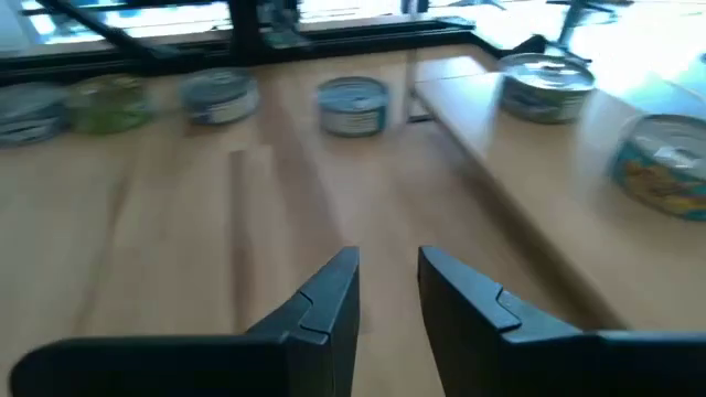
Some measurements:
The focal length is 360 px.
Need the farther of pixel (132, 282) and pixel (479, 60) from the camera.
pixel (479, 60)
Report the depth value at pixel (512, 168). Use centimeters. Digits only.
28.7
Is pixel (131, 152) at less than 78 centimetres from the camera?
yes
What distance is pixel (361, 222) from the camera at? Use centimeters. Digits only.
30.3
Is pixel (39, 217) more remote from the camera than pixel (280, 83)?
no
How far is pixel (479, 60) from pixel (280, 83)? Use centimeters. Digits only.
31.1
